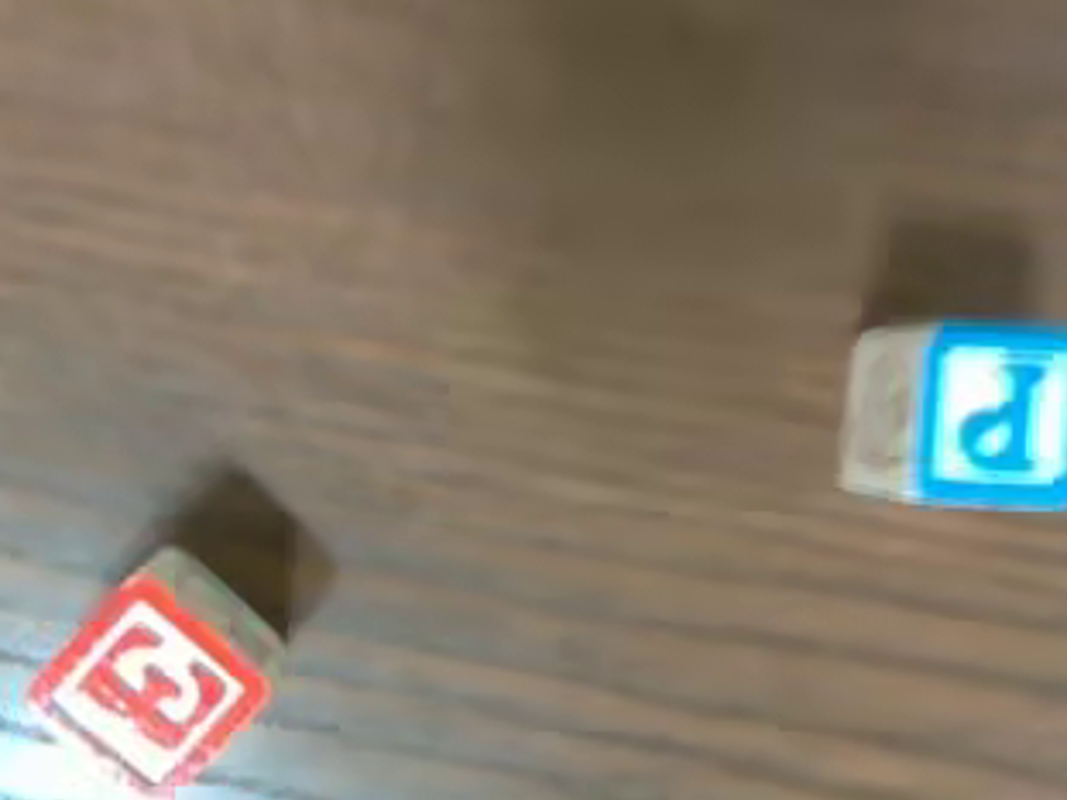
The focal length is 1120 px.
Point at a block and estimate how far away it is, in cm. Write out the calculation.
Position in the image: (972, 389)
Endpoints: (965, 505), (973, 323)
Size in pixels = sqrt((973 - 965)^2 + (505 - 323)^2) = 182 px
Physical size ≈ 3.0 cm
Depth = focal length * physical size / size in pixels = 1120 * 3.0 / 182 = 18.5 cm
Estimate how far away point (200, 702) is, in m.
0.18
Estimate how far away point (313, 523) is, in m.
0.21
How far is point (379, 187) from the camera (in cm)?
20.7
